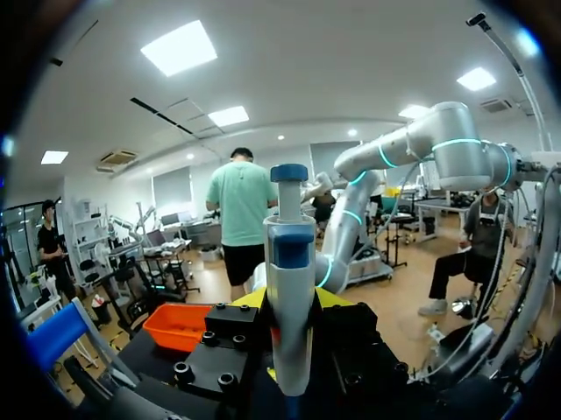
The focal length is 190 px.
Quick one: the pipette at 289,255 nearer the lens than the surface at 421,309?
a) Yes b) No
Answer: a
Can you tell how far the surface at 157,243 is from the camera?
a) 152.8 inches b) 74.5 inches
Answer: b
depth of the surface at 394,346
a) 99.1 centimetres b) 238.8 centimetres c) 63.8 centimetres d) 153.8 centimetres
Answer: a
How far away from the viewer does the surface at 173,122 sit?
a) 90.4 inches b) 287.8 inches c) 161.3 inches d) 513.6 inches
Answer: a
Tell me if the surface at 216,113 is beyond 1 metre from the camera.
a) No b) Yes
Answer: b
